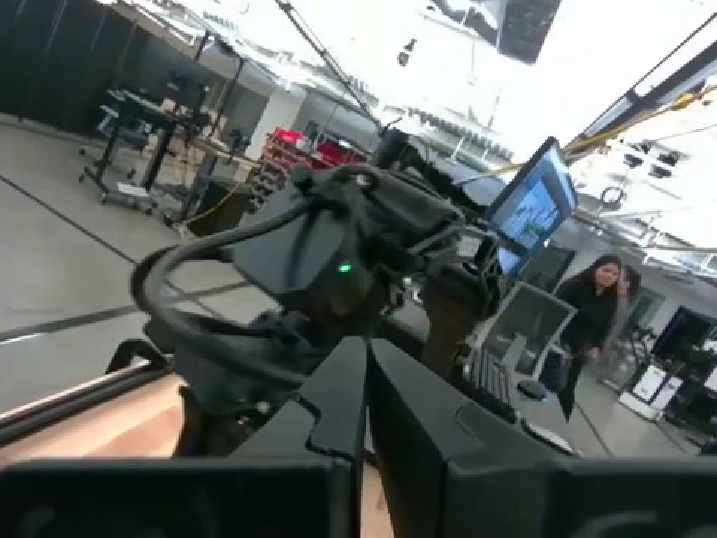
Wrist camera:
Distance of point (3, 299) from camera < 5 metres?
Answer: Yes
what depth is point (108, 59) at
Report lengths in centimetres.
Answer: Somewhere near 492.4 centimetres.
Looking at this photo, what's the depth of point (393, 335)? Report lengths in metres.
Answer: Somewhere near 1.151 metres.
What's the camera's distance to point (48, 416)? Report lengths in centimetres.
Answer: About 51.3 centimetres from the camera.
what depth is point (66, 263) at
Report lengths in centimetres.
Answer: The depth is 295.8 centimetres.
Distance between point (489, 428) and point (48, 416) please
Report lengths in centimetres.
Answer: 59.6 centimetres or so.
